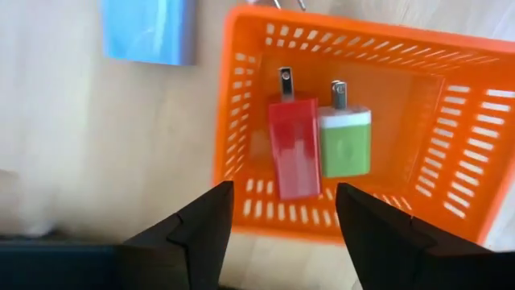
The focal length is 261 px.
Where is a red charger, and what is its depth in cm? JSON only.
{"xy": [293, 146], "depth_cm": 14.1}
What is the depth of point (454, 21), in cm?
16.3
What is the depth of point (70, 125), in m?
0.183
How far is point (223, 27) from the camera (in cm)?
16.5
